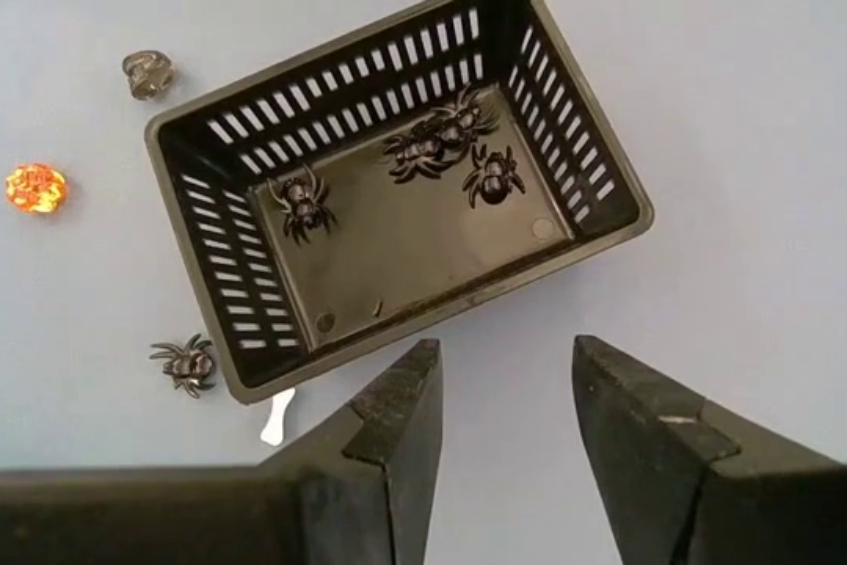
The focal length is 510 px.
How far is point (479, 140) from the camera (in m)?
0.234
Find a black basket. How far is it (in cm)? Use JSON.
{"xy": [593, 173], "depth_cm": 19.1}
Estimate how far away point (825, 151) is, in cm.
22.7
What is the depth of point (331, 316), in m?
0.226
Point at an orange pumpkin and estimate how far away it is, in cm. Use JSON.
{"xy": [35, 187], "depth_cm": 23.8}
